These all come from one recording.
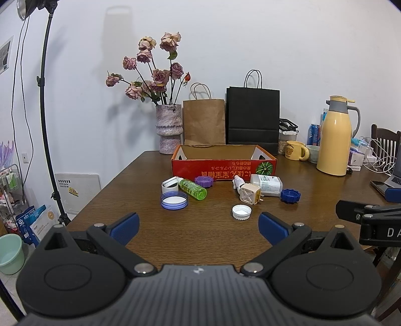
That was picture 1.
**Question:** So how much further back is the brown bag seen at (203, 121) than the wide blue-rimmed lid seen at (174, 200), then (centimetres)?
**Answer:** 45.0

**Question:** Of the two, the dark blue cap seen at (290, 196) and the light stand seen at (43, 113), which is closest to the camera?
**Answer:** dark blue cap

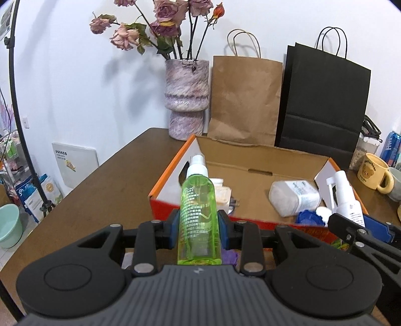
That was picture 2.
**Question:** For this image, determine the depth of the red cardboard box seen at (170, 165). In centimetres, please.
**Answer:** 28.9

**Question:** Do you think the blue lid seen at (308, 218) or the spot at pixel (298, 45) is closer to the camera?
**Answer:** blue lid seen at (308, 218)

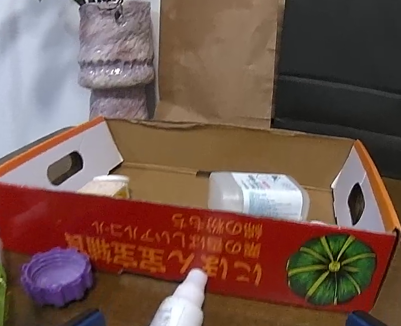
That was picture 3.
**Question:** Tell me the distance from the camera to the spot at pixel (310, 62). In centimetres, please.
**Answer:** 49.4

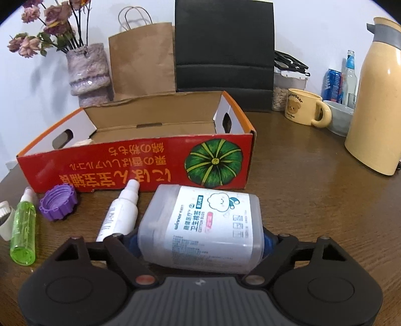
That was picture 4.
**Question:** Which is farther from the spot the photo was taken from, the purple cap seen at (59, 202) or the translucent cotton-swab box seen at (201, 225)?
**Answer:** purple cap

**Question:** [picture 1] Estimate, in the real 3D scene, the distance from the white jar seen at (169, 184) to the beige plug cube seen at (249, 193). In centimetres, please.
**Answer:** 20.2

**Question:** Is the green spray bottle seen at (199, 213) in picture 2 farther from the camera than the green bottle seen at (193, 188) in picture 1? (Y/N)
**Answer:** N.

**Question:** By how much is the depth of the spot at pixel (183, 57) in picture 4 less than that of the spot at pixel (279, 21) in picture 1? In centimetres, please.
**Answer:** 36.1

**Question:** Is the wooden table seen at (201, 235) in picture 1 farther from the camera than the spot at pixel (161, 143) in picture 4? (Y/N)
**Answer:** Y.

